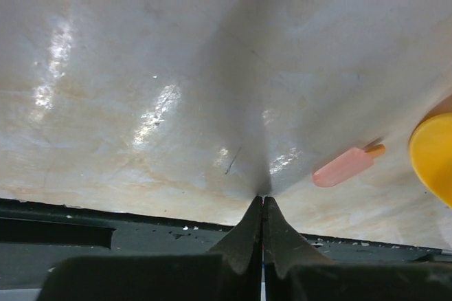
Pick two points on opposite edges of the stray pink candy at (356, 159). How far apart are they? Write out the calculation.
Real size ≈ 3.5 cm
Edge pixels: (314, 183), (382, 145)
Apparent size = √((382 - 314)² + (183 - 145)²) = 78 px
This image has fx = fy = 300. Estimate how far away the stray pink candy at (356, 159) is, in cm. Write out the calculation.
Distance from the camera = focal length · real size / apparent size = 300 · 3.5 / 78 = 13.5 cm
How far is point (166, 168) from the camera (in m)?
0.11
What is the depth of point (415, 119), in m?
0.11
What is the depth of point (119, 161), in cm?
10.2
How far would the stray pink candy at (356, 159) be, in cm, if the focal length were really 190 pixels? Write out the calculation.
Distance from the camera = focal length · real size / apparent size = 190 · 3.5 / 78 = 8.5 cm
